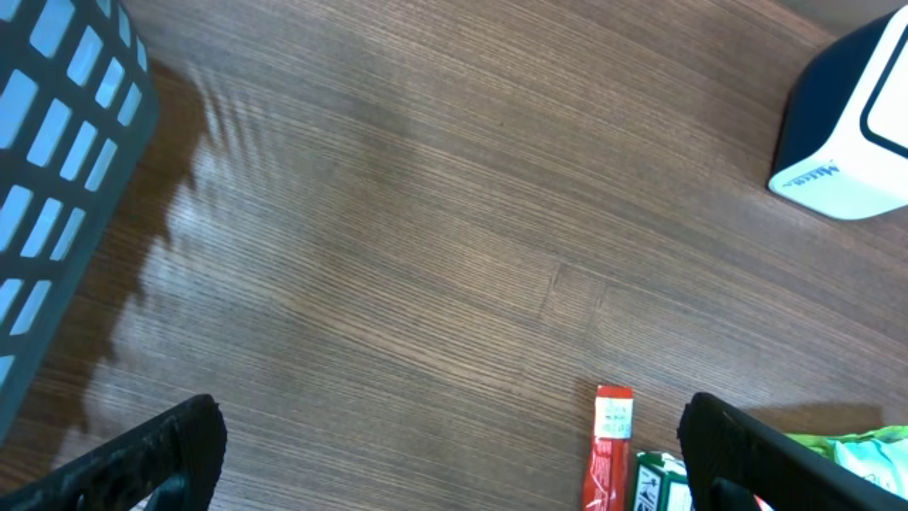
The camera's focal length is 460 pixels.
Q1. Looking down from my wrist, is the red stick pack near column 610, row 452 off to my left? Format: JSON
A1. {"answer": false}

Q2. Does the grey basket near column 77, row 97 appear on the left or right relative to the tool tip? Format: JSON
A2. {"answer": "left"}

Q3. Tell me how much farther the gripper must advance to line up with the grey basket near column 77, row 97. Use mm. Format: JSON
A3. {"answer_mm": 129}

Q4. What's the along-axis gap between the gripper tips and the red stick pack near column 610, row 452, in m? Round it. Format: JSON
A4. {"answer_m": 0.15}

